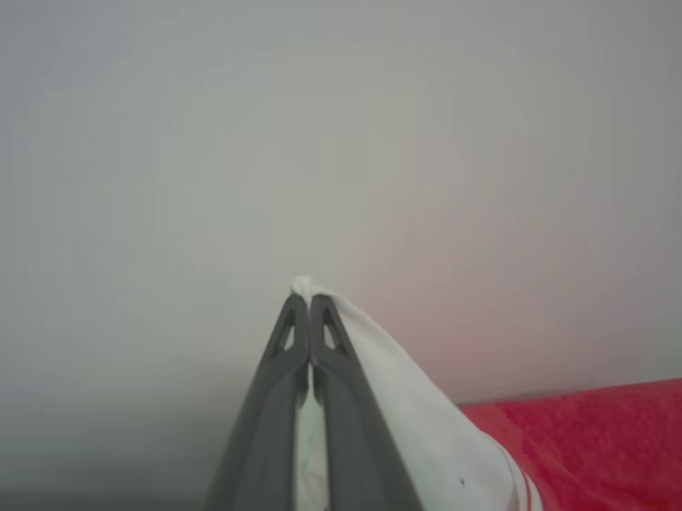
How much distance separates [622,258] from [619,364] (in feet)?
0.34

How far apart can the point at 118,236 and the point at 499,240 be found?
0.32m

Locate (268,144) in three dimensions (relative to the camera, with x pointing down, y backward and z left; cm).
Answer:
(-8.2, -25.3, 5.4)

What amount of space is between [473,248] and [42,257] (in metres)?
0.35

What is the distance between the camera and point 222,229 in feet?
0.86

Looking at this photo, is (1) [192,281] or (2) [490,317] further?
(2) [490,317]

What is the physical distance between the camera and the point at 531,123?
0.29 m

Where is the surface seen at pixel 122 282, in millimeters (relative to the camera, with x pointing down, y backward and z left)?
(21, -253, 167)

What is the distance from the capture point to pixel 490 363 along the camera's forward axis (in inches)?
13.22

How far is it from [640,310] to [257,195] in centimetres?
39.3

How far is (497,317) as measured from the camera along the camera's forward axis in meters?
0.33

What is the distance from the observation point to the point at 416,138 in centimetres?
28.0

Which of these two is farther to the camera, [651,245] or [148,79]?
[651,245]

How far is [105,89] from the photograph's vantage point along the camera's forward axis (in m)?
0.22

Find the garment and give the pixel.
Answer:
(628, 439)

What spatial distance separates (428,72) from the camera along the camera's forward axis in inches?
10.61

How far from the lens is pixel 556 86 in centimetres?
29.2
